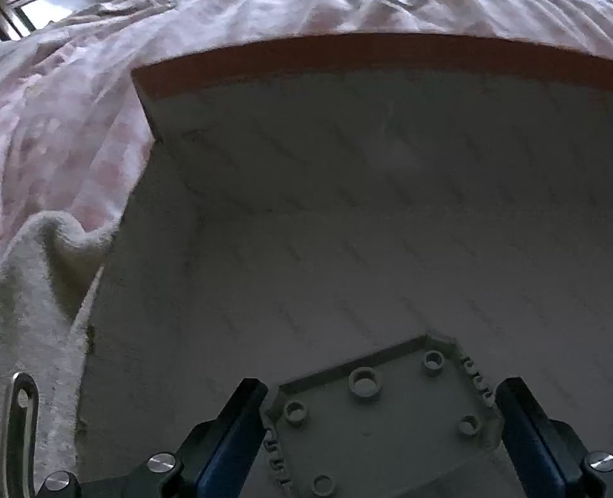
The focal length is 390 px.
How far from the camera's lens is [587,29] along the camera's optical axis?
30.1cm

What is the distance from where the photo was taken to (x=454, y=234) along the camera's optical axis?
0.17m

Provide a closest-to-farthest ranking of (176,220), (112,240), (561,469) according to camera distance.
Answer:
(561,469) → (112,240) → (176,220)

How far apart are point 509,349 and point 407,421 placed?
6.3 cm

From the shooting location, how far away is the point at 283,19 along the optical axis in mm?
361

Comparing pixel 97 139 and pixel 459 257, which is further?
pixel 97 139

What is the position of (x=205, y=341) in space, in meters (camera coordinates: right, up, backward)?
(-0.045, -0.038, -0.163)

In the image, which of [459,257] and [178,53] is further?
[178,53]

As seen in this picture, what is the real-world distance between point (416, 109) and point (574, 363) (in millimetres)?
123

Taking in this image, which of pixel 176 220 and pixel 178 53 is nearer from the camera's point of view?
pixel 176 220

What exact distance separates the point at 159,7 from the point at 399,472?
760 millimetres

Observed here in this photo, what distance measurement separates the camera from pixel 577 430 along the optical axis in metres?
0.11

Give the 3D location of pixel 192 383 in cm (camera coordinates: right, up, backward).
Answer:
(-4.9, -5.4, -15.2)

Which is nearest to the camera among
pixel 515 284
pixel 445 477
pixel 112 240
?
pixel 445 477

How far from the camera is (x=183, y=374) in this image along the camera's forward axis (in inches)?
6.10

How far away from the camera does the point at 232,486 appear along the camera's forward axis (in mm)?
81

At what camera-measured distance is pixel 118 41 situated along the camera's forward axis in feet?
1.51

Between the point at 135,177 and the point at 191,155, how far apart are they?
12.0 centimetres

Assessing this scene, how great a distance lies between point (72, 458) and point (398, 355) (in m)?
0.14

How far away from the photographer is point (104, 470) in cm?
10.0

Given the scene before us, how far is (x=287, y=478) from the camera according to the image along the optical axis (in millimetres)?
97

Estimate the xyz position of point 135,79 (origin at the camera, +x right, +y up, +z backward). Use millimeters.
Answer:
(-70, 67, -136)

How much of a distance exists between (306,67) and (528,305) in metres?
0.13
